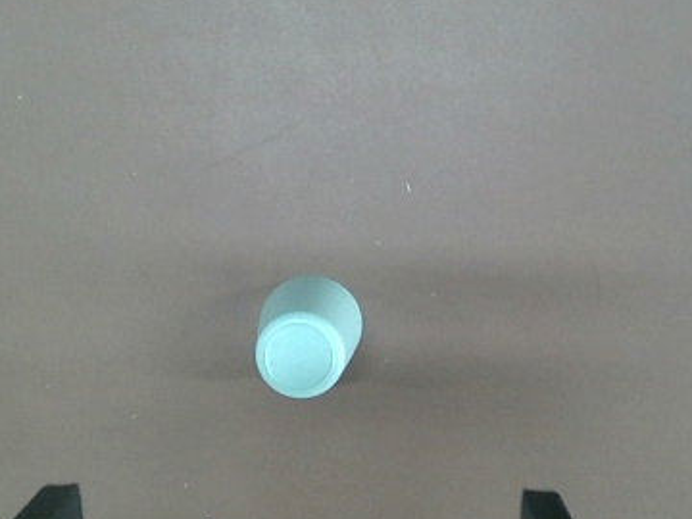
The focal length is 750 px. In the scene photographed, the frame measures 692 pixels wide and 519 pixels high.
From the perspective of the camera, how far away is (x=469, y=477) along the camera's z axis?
56.9cm

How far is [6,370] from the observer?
56.7 centimetres

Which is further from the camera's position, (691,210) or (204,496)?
(204,496)

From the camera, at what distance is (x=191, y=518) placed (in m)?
0.581

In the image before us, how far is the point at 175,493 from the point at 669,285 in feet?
1.323

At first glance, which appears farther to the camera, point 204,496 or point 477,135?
point 204,496

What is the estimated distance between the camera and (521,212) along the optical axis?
536 millimetres

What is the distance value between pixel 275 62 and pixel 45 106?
170 mm

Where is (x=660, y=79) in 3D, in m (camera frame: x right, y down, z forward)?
(0.223, -0.127, 0.517)

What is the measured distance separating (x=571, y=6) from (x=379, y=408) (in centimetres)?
32.2

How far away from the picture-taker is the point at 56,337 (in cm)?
56.2

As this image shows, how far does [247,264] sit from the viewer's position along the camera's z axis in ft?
1.799

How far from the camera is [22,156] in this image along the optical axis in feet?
1.776

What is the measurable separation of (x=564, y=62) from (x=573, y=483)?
31.4 centimetres

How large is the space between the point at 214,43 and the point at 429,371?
0.285m

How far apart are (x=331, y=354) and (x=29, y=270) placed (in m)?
0.248

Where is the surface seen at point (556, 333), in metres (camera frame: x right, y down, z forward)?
(0.156, 0.055, 0.549)

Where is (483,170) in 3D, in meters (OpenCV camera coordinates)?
(0.099, -0.064, 0.532)

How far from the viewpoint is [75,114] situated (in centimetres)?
53.5

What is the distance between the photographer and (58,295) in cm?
55.7

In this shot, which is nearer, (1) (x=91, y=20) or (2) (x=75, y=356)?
(1) (x=91, y=20)
